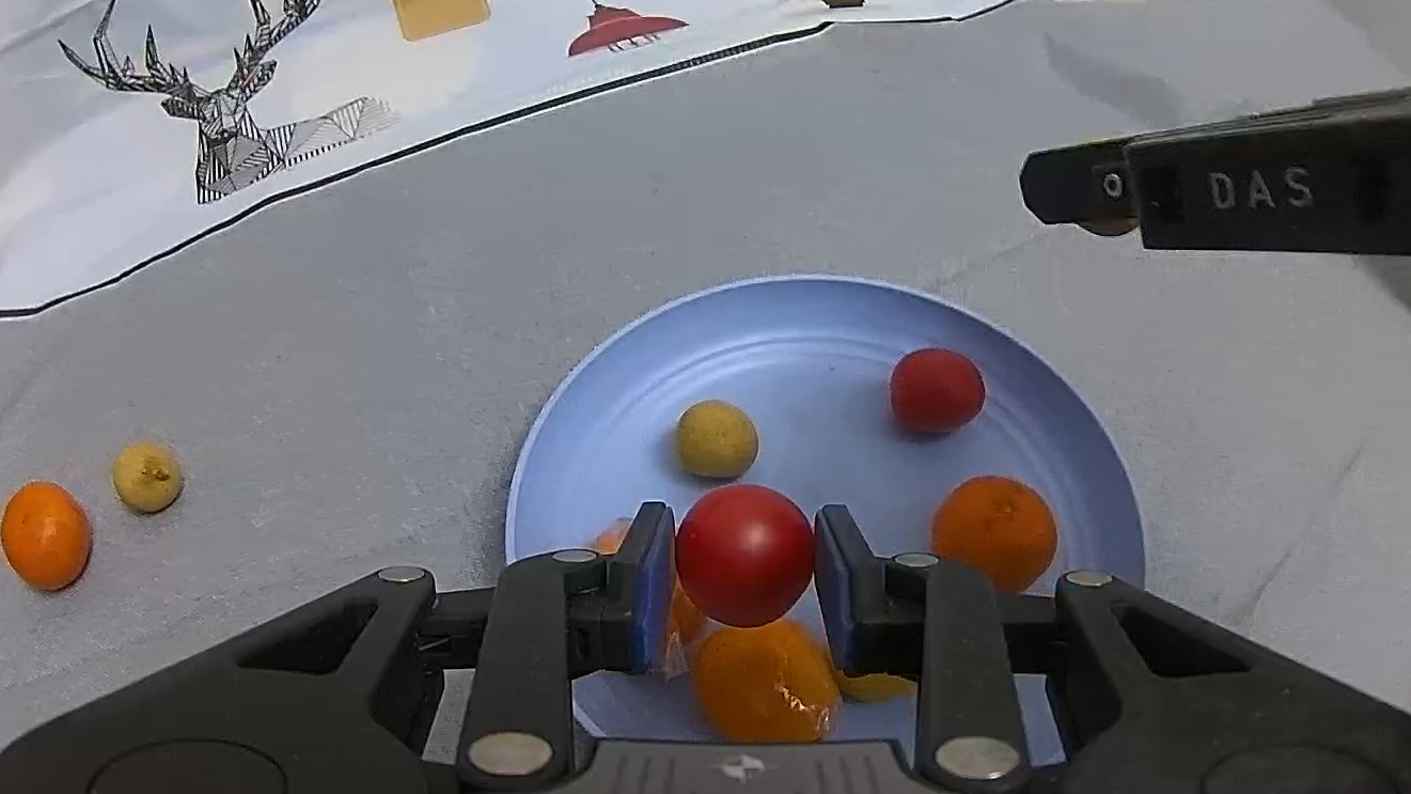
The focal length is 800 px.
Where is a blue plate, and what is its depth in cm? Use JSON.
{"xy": [802, 352], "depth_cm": 29.8}
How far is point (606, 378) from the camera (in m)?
0.270
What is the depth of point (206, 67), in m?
0.398
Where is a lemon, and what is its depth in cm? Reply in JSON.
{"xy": [714, 434], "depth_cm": 25.5}
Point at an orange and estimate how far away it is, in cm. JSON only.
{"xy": [992, 525], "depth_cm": 22.5}
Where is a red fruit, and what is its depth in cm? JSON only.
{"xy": [933, 385], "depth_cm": 27.0}
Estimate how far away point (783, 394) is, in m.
0.288
